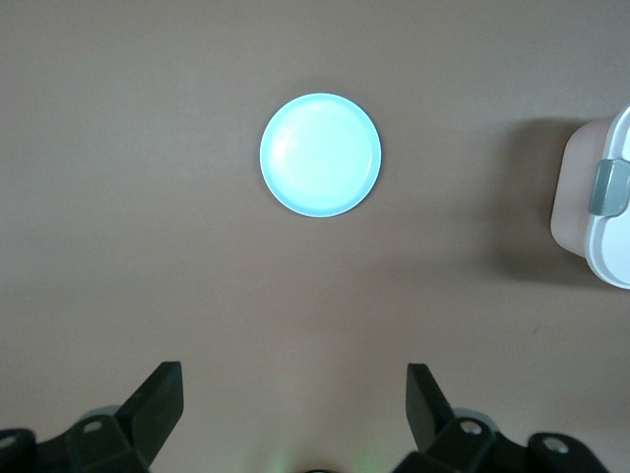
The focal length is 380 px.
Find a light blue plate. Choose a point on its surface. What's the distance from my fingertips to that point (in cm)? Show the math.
Where the fingertips would meet: pixel (294, 385), depth: about 16.4 cm
Light blue plate: pixel (320, 145), depth: about 59.2 cm
Ahead = object depth - fingertip depth = 59.2 - 16.4 = 42.8 cm
Right of the fingertips: about 1.4 cm
Down from the fingertips: about -21.0 cm
Straight-line distance = sqrt(ahead^2 + right^2 + down^2) = sqrt(42.8^2 + 1.4^2 + (-21.0)^2) = 47.7 cm
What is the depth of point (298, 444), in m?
0.698
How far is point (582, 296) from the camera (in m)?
0.620
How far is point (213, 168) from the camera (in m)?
0.613
